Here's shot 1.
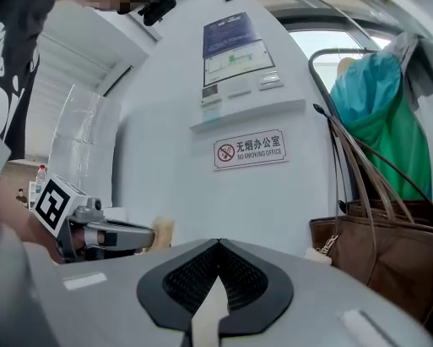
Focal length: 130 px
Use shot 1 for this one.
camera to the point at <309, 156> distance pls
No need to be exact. 328 mm
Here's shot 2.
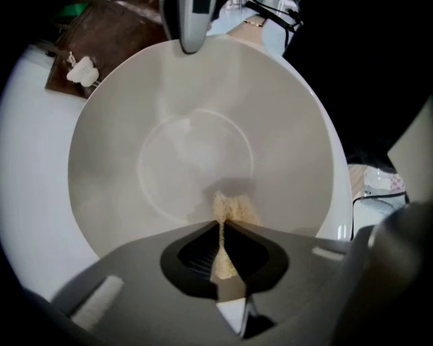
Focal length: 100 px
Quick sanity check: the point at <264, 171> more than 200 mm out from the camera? no
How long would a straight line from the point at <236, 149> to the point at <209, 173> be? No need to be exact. 57 mm
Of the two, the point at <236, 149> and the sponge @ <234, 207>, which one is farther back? the point at <236, 149>
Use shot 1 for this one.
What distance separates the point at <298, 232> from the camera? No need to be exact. 312 mm
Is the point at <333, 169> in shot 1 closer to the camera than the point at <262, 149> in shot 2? no
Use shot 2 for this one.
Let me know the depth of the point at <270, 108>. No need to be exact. 134 mm
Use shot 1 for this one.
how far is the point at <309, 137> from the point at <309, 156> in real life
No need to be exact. 59 mm
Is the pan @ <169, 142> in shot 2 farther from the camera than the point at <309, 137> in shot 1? no
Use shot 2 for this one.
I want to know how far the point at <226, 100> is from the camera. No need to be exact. 141 mm
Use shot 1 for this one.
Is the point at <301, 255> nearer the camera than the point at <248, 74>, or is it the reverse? the point at <301, 255>
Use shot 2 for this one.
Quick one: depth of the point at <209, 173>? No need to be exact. 155 mm
